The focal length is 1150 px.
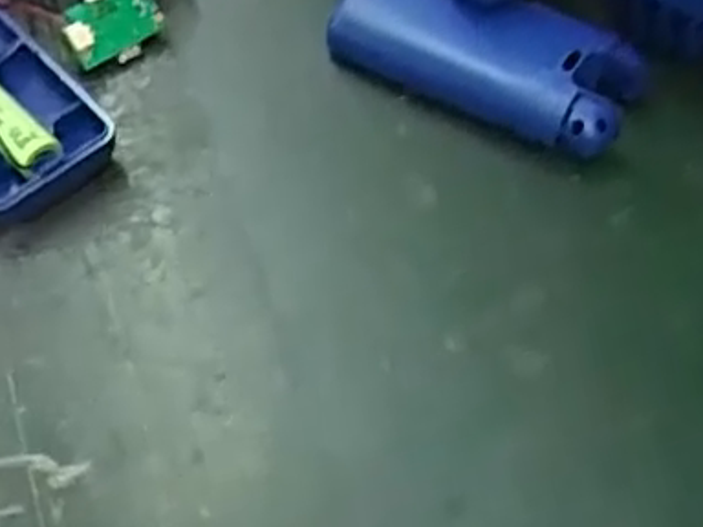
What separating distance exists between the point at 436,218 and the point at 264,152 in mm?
57

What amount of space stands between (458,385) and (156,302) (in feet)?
0.28

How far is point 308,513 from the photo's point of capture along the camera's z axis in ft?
0.94

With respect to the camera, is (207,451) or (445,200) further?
(445,200)

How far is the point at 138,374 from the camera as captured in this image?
12.20 inches

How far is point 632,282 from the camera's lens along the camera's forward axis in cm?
31.8

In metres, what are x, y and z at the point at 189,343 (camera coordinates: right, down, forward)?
(-0.044, 0.022, 0.313)

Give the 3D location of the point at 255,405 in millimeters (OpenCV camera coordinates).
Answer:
(-25, 37, 303)

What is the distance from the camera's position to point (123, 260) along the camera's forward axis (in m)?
0.33

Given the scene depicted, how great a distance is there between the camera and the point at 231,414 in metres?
0.30

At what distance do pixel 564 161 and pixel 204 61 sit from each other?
118 mm

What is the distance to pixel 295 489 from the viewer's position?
28.9 centimetres

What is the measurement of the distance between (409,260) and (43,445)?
0.11 metres

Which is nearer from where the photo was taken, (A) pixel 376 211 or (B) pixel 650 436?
(B) pixel 650 436

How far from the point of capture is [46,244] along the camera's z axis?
1.087 ft

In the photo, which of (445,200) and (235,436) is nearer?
(235,436)

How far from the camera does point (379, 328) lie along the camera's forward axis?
0.31 metres

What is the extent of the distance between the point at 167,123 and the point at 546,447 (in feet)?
0.49

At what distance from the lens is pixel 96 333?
31.7 centimetres

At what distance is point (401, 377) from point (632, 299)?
6.7 cm

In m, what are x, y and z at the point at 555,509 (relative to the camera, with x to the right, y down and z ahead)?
(0.050, 0.060, 0.285)
